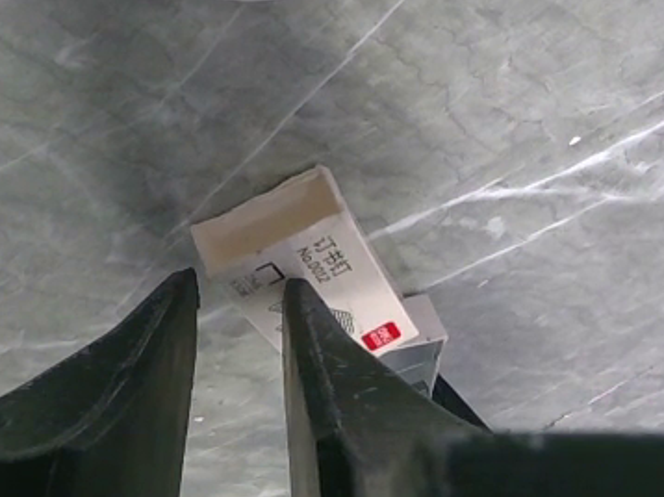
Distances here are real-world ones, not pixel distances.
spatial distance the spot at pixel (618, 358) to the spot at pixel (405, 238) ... 5.5 inches
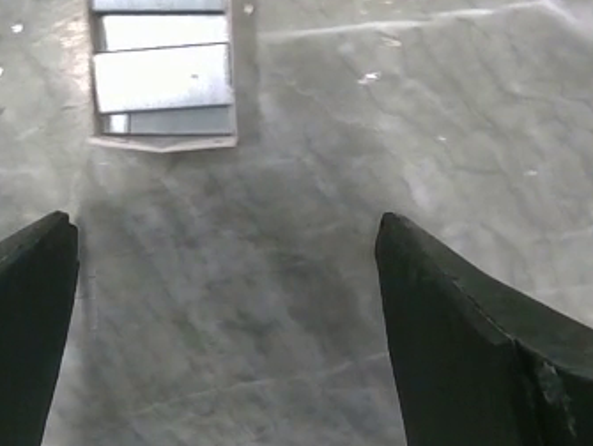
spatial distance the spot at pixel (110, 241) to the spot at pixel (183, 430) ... 1.9 inches
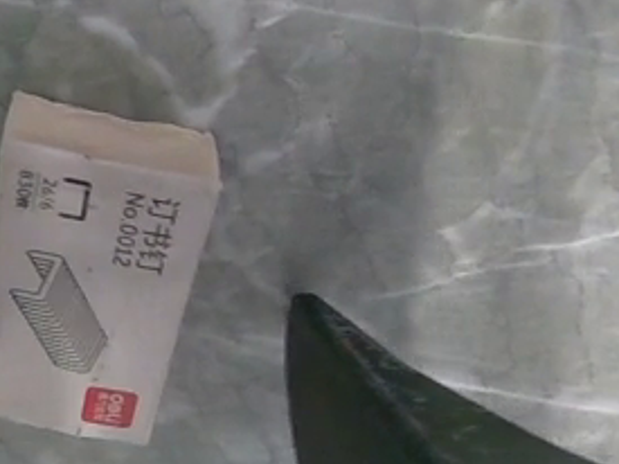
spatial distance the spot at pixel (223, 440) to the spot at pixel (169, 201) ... 2.8 inches
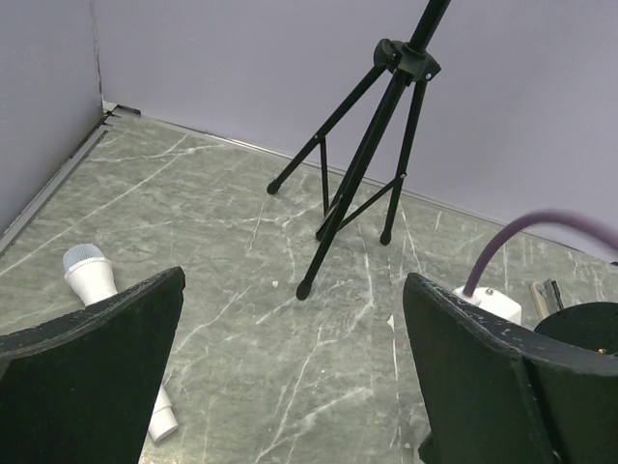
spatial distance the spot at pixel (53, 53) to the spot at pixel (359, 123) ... 18.7 inches
